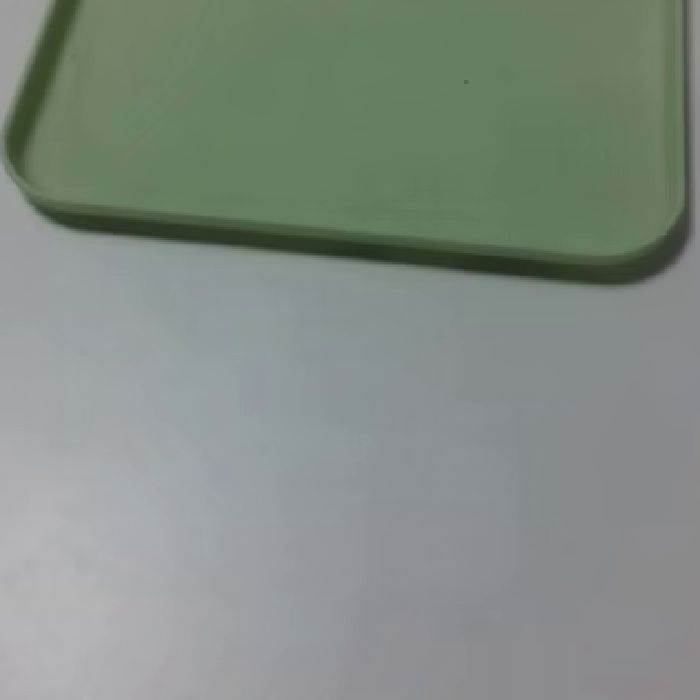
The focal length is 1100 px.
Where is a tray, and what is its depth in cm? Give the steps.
Location: (393, 44)
Endpoints: (35, 52), (682, 52)
Size in pixels = 682 - 35 = 647 px
Real size ≈ 26.9 cm
Depth = focal length · real size / size in pixels = 1100 · 26.9 / 647 = 45.7 cm
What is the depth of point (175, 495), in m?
0.368
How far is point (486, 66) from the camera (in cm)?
46.2
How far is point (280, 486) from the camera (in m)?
0.369
